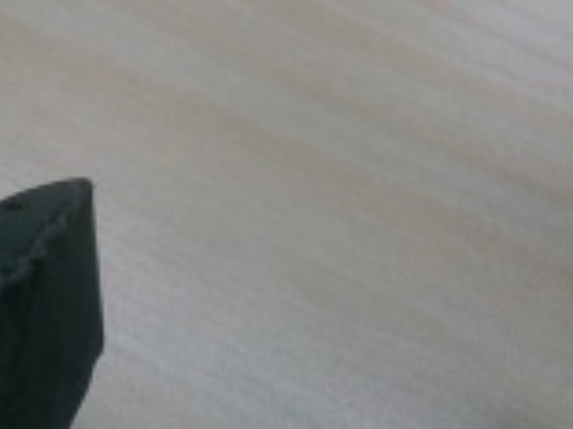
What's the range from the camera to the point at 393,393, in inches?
5.1 inches from the camera.
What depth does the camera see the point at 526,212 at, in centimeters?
I'd say 14.7 centimeters.
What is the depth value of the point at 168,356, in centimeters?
It's about 13.3 centimeters away.
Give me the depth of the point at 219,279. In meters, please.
The point at 219,279 sits about 0.140 meters away.
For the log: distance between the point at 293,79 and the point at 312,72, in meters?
Just about 0.004 meters.
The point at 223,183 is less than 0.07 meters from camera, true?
Nope
